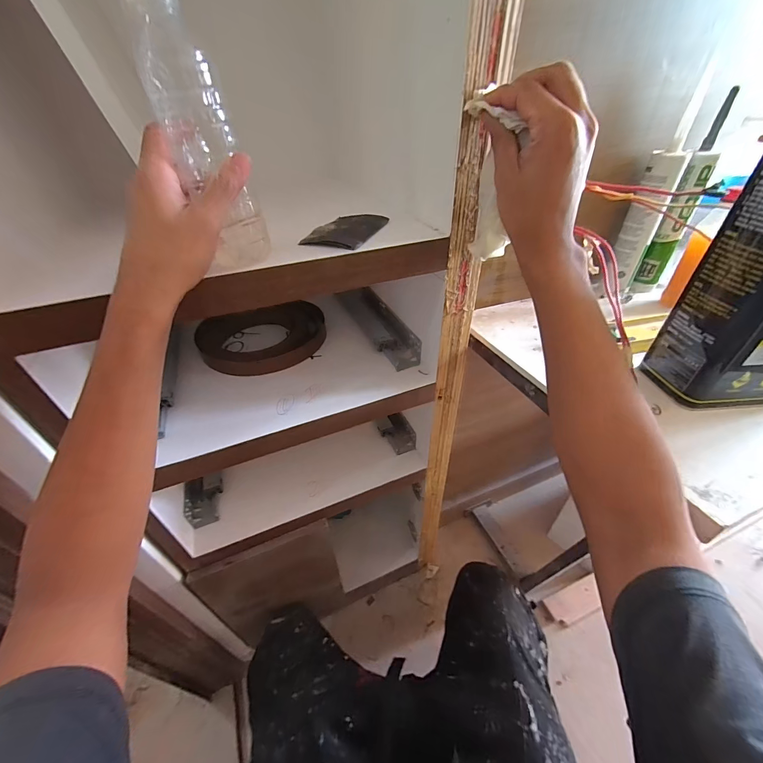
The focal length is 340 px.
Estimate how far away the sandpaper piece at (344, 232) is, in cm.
40.0
